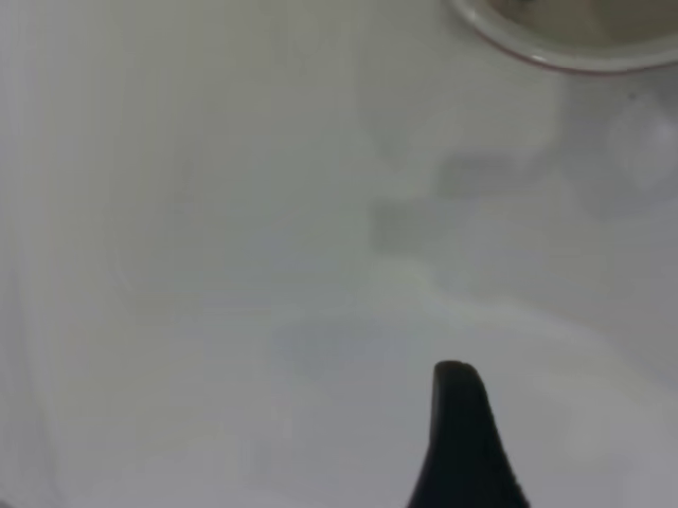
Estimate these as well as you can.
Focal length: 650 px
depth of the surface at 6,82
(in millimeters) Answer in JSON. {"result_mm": 283}
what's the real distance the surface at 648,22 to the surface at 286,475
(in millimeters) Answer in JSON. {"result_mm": 248}
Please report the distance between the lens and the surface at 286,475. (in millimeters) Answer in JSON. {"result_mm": 322}
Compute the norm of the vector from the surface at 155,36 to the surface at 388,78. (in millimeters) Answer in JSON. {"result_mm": 94}
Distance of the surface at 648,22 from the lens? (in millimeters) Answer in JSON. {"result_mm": 199}
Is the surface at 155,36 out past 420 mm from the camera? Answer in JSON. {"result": false}
